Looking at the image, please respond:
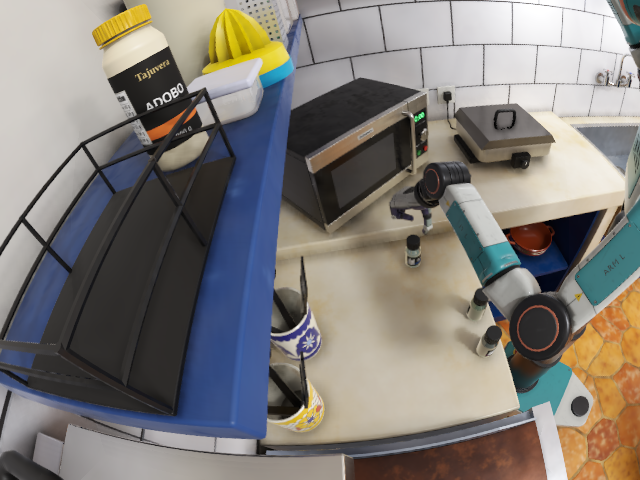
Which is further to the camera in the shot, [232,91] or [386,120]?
[386,120]

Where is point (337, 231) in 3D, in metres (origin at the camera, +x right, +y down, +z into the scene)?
(0.054, -0.026, 0.973)

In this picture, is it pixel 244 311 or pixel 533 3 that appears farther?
pixel 533 3

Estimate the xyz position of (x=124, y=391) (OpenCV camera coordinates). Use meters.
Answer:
(-0.071, 0.055, 0.091)

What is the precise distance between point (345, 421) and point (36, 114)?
0.778 meters

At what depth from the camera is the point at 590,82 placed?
1074 millimetres

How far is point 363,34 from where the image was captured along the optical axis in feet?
3.419

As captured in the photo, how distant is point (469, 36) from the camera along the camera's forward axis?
3.337 ft

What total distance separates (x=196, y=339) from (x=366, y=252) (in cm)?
84.1

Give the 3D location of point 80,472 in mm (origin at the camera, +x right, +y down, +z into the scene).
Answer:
(-181, 176, 144)

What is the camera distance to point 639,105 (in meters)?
1.095

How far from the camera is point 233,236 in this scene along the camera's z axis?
186 mm

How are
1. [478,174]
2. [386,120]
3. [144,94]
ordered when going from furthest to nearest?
[478,174]
[386,120]
[144,94]

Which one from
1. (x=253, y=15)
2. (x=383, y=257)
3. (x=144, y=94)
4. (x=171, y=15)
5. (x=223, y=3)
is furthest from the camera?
(x=383, y=257)

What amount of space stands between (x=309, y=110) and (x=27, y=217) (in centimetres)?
87.8

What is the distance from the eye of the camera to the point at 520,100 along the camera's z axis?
121.0 cm

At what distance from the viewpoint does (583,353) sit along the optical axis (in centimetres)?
126.5

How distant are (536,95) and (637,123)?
0.824 meters

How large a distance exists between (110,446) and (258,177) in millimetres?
231

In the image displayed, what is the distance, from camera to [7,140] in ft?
0.643

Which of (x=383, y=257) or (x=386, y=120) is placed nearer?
(x=386, y=120)

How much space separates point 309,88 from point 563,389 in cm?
174.8

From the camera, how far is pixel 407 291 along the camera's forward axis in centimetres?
83.4
